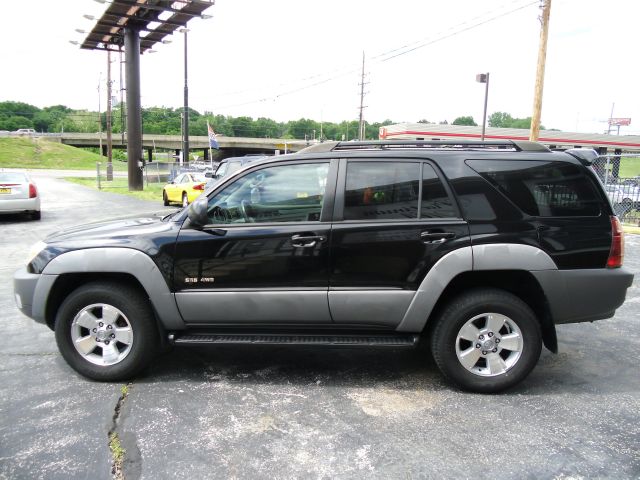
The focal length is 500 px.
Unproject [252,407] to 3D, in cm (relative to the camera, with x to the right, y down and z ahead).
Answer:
(-48, 118, 354)

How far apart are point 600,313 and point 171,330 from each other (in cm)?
326

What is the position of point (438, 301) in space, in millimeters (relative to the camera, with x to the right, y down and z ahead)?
(896, 465, 3803)

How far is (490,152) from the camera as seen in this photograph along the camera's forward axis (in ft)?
12.6

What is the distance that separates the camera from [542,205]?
370 cm

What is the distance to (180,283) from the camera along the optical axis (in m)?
3.80

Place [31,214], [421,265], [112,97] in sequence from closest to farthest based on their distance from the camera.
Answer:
[421,265] < [31,214] < [112,97]

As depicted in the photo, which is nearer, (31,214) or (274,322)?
(274,322)

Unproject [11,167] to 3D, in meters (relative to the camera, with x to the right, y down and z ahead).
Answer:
(-37.36, -8.78, 60.91)

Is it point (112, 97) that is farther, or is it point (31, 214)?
point (112, 97)

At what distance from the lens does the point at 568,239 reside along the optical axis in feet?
12.0

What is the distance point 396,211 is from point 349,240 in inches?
16.5

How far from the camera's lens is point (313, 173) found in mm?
3904

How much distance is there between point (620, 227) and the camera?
12.4ft

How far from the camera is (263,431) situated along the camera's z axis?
3.22m

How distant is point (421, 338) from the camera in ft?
12.9

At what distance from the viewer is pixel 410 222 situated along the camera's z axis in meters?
3.71

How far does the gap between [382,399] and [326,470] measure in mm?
967

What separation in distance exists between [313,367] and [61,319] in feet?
6.66

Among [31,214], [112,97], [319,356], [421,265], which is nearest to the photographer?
[421,265]

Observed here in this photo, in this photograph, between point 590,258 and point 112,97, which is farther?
point 112,97

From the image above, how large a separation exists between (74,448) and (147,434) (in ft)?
1.37

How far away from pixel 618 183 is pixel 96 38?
2726 centimetres
